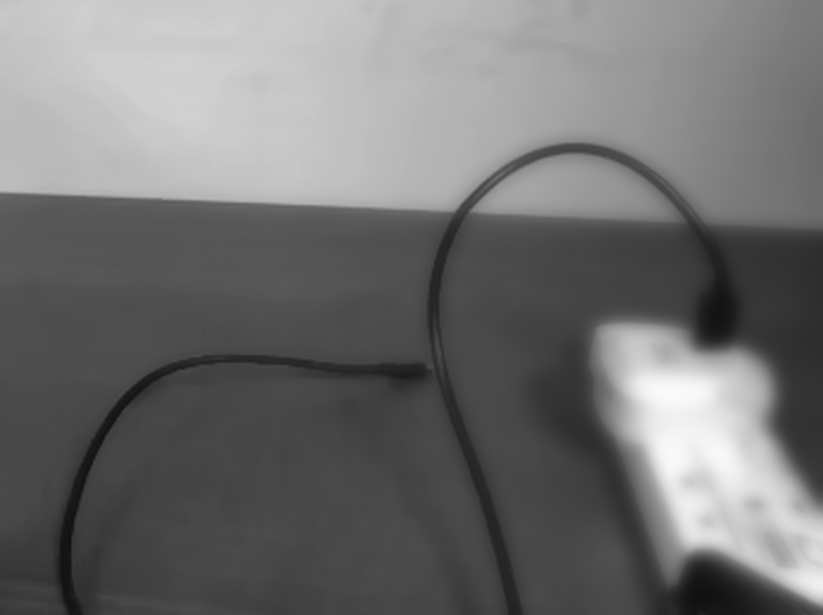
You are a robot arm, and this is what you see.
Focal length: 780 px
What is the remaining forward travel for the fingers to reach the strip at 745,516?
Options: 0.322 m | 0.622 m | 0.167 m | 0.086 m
0.167 m
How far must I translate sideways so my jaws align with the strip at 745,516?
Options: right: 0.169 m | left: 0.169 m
right: 0.169 m
